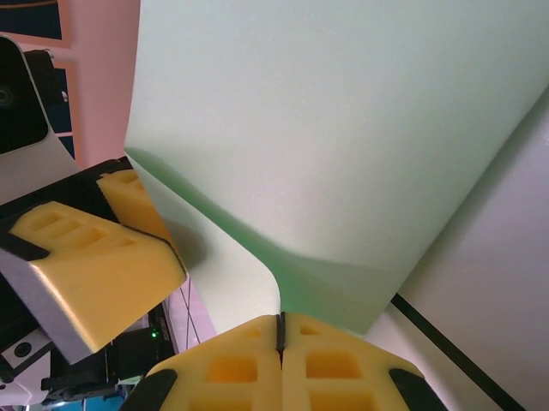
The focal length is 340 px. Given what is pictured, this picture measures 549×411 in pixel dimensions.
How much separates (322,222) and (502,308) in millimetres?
43

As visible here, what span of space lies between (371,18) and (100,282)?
0.10 metres

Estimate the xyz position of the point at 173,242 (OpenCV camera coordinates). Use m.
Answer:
(-0.038, 0.013, 0.128)

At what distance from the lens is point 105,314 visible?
3.93 inches

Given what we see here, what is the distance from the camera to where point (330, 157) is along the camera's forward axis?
83 millimetres

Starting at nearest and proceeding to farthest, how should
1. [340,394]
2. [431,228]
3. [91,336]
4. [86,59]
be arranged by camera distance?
[340,394]
[431,228]
[91,336]
[86,59]

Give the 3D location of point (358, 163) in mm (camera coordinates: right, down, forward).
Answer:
(20, -11, 80)

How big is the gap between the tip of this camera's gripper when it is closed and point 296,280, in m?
0.01

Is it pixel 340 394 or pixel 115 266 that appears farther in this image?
pixel 115 266

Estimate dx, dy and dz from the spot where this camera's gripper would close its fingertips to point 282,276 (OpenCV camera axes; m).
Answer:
(0.000, -0.015, 0.007)

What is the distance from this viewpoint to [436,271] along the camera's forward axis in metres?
0.08

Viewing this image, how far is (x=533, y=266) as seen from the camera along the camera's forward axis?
2.48 inches

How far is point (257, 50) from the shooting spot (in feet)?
0.28

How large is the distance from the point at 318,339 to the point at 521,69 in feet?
0.21

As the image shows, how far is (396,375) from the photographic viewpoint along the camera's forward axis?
0.06 meters

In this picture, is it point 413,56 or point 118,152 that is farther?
point 118,152

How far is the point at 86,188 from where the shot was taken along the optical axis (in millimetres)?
149

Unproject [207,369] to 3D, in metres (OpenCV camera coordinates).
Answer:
(-0.013, 0.032, 0.067)

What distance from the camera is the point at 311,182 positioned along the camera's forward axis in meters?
0.09

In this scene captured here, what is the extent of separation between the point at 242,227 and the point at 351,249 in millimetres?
33

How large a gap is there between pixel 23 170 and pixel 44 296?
68 mm

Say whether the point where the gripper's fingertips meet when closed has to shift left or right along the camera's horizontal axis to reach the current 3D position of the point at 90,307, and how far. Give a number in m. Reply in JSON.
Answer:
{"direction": "left", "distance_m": 0.056}

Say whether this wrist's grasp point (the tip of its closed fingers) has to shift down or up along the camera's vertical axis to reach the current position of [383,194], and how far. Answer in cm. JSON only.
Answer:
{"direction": "up", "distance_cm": 3.8}

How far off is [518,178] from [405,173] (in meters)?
0.02

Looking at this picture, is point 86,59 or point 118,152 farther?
point 118,152

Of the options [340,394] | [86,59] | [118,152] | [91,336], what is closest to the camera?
[340,394]

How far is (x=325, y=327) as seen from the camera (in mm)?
81
